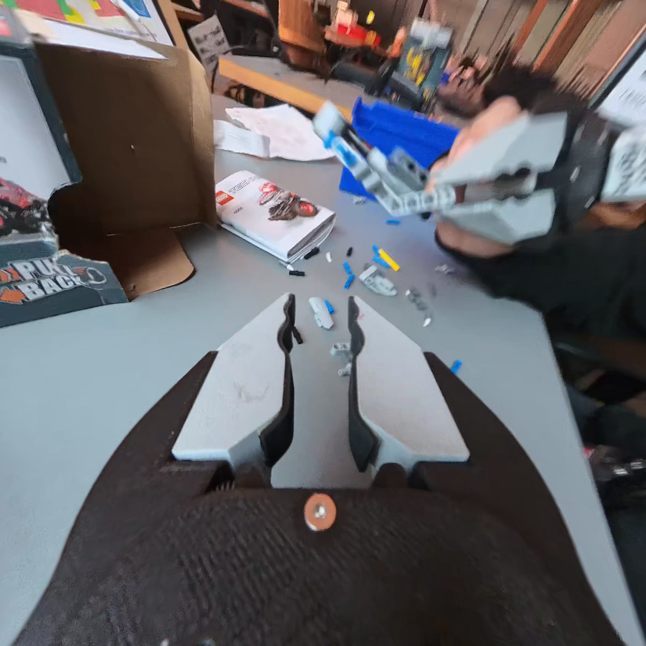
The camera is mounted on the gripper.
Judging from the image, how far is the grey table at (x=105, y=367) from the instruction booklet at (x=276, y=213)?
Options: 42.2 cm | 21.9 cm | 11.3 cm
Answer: 21.9 cm
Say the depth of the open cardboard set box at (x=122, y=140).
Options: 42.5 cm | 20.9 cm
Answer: 20.9 cm
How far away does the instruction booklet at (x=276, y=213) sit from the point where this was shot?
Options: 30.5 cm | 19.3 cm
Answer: 30.5 cm
